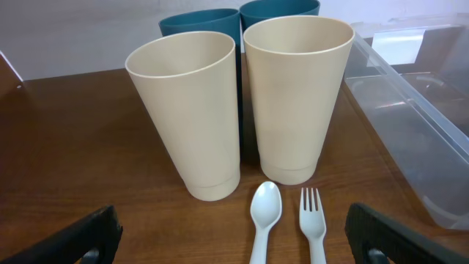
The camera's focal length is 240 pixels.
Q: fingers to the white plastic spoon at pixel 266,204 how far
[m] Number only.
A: 0.171
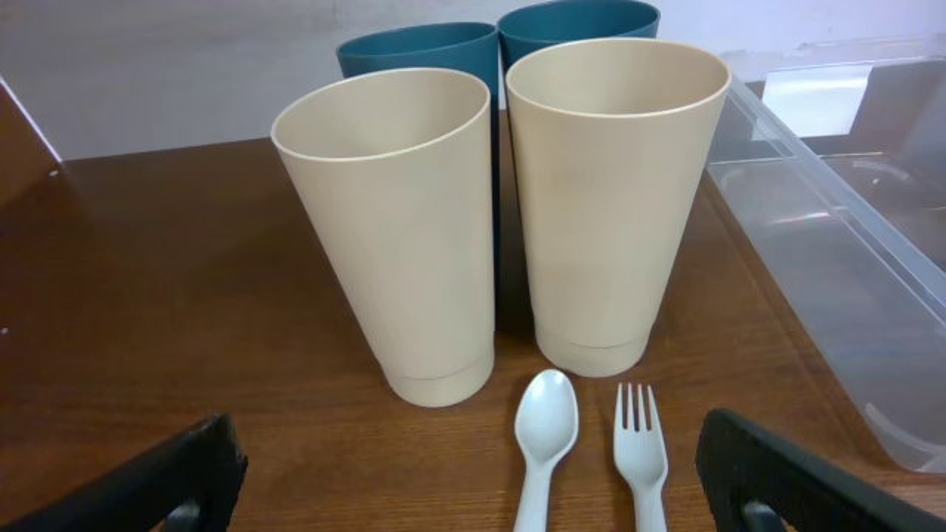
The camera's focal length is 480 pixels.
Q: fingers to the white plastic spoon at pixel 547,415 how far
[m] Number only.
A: 0.175
